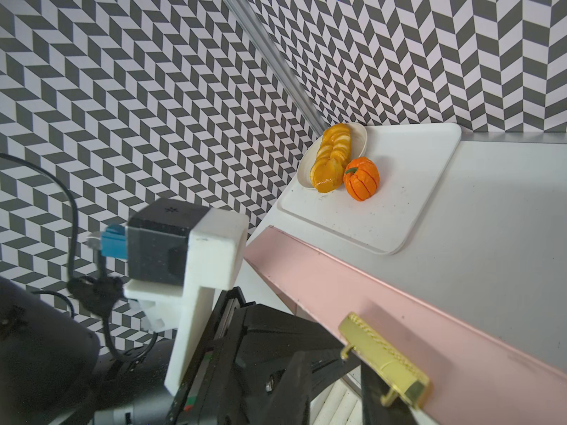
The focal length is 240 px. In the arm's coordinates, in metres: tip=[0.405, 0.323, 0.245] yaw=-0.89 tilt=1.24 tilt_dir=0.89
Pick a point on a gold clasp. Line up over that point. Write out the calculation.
Gold clasp: at (382, 367)
Where the gripper would land: (438, 408)
Offset right in the picture ≈ 0.026 m (as if seen from straight overhead; perspective puts the point's pixel left of the landing spot)
Offset up in the picture ≈ -0.008 m (as if seen from straight overhead; perspective puts the point's pixel above the landing spot)
Picture right, in the arm's axes = (cos(yaw), sin(yaw)) = (cos(-0.89), sin(-0.89)) = (0.629, -0.777)
Picture up, in the arm's axes = (-sin(yaw), cos(yaw)) = (0.777, 0.629)
Move = offset right · picture right + offset up · picture up = 0.026 · (0.629, -0.777) + (-0.008) · (0.777, 0.629) = (0.010, -0.025) m
New position = tip + move = (0.405, 0.323) + (0.010, -0.025) = (0.415, 0.298) m
Length of the move = √(0.010² + (-0.025)²) = 0.027 m
Already lined up (within 0.02 m)? 0.027 ≥ 0.02, so no
